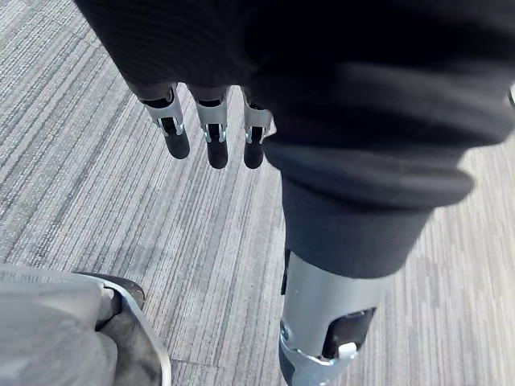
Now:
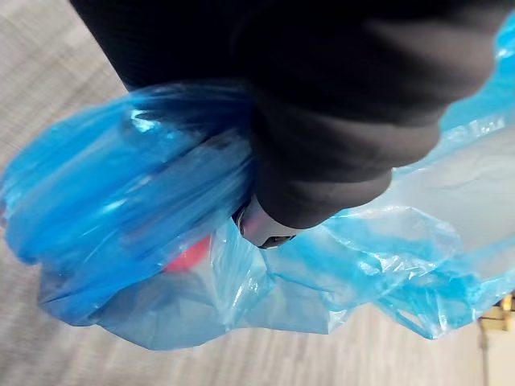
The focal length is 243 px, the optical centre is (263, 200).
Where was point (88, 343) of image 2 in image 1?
[250, 271]
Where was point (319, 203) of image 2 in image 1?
on the gripper
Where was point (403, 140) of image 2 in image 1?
moved
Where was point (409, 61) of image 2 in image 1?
on the gripper
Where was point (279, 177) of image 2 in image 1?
on the gripper
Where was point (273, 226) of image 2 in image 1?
on the gripper
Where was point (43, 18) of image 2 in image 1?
out of view
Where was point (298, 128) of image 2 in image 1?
on the gripper
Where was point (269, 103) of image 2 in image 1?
on the gripper
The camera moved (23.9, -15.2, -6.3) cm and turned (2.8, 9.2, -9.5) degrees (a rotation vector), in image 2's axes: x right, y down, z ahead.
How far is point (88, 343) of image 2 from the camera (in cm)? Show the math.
Same point in image 1: (250, 271)
Lens distortion: small
Without the rotation = (250, 271) rotated by (-2.8, -9.2, 9.5) degrees = (197, 280)
Disparity in x = 197 - 88 = 109 px
Pixels from centre = 197 - 263 = -66 px
Depth = (focal length * move right - pixels from centre * move ahead) / disparity = (243 * 23.9 - (-66) * (-6.3)) / 109 = (5807.7 - 415.8) / 109 = 5391.9 / 109 = 49.5 cm
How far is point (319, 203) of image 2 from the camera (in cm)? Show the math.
Same point in image 1: it moves with the camera, so can't triangulate
Depth ~ 6.7 cm
